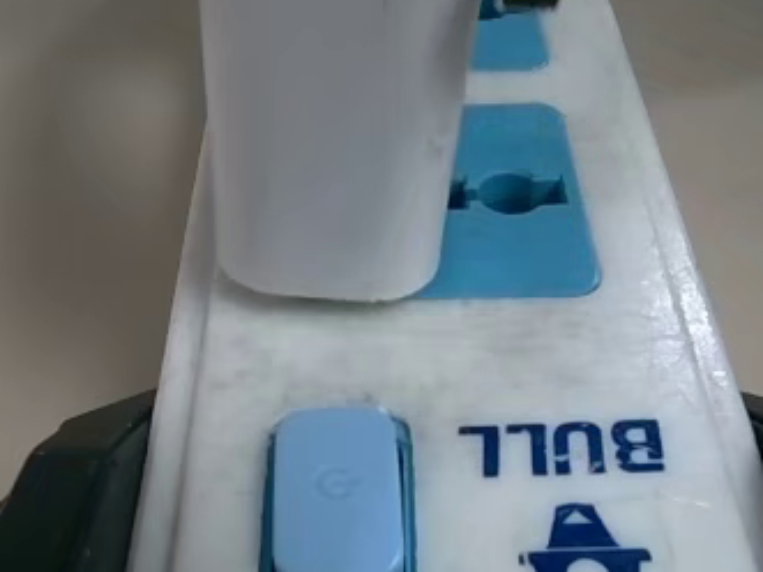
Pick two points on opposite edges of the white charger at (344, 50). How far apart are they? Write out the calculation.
Physical size ≈ 2.2 cm
Edge pixels: (204, 50), (469, 50)
Size in pixels = 469 - 204 = 265 px
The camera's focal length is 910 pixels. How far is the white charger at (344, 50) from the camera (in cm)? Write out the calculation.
Distance = focal length * physical size / size in pixels = 910 * 2.2 / 265 = 7.6 cm
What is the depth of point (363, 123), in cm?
7.6
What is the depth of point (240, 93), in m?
0.076
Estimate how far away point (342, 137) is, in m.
0.078
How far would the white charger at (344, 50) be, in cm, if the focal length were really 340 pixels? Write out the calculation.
Distance = focal length * physical size / size in pixels = 340 * 2.2 / 265 = 2.8 cm
